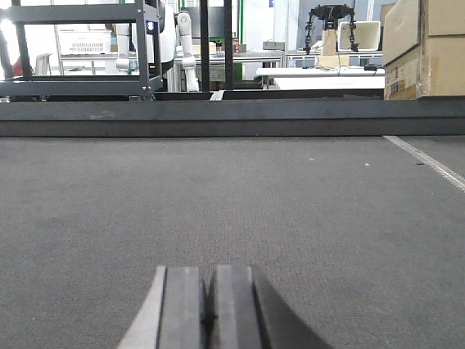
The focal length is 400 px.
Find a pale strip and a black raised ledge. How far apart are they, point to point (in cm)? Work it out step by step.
Pale strip: at (432, 163), depth ≈ 70.0 cm
Black raised ledge: at (204, 126), depth ≈ 89.9 cm
Difference across the image ≈ 40.1 cm
Depth difference = 89.9 - 70.0 = 19.9 cm
Straight-line distance = √(difference across the image² + depth difference²) = √(40.1² + 19.9²) = 44.8 cm
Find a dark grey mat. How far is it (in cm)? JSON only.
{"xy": [64, 214], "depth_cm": 54.0}
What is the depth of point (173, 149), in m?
0.828
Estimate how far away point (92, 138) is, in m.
0.925
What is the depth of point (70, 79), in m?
1.701
